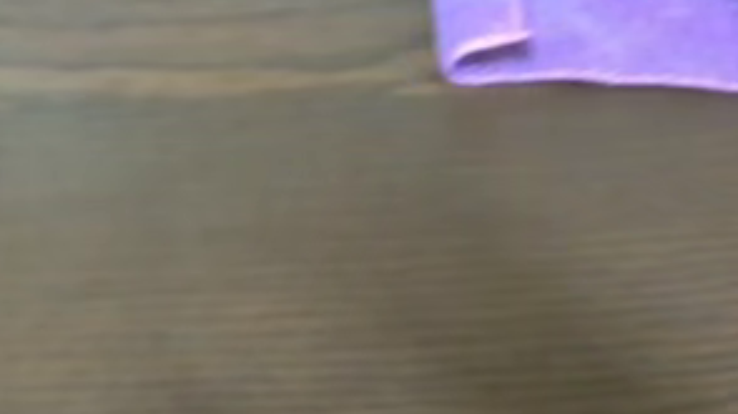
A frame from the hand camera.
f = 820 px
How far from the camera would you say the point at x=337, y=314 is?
Roughly 24.3 cm.
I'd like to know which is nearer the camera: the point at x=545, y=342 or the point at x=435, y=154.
The point at x=545, y=342.
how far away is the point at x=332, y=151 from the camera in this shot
Roughly 28.7 cm.
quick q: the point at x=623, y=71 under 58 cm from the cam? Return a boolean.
True
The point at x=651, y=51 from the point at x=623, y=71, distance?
Roughly 1.7 cm.
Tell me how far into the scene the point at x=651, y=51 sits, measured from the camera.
Roughly 32.6 cm.
